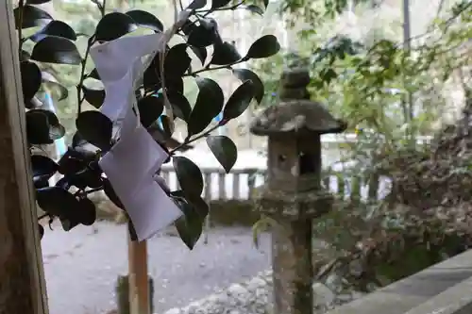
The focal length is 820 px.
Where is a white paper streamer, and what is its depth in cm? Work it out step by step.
Pixel: (133, 136)
Opposite edges: (124, 38), (144, 238)
Apparent span = √((144 − 124)² + (238 − 38)²) = 201 px
True span ≈ 21.3 cm
Depth = focal length × true span ÷ apparent span = 820 × 21.3 ÷ 201 = 86.9 cm
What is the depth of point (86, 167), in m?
1.023
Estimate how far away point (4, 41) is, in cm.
76.3
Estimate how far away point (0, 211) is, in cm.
75.8
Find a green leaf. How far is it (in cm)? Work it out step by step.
Pixel: (205, 105)
Opposite edges: (191, 135), (214, 81)
Apparent span = √((214 − 191)² + (135 − 81)²) = 59 px
True span ≈ 7.4 cm
Depth = focal length × true span ÷ apparent span = 820 × 7.4 ÷ 59 = 102.8 cm
